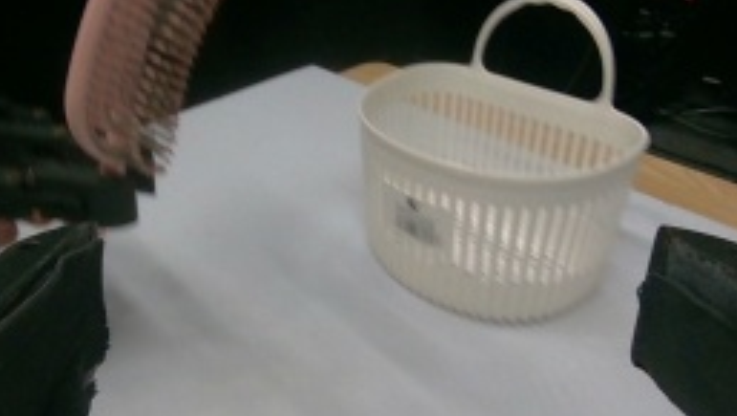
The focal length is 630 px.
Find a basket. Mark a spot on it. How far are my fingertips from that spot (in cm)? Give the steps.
Where the fingertips would meet: pixel (355, 256), depth ≈ 11.2 cm
Basket: pixel (503, 253), depth ≈ 31.9 cm
Forward = object depth − fingertip depth = 31.9 − 11.2 = 20.7 cm
Right of the fingertips ≈ 9.2 cm
Down from the fingertips ≈ 1.1 cm
Total distance = √(forward² + right² + down²) = √(20.7² + 9.2² + 1.1²) = 22.7 cm
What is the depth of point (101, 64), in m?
0.204
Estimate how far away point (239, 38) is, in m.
1.544
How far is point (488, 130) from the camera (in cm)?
41.0
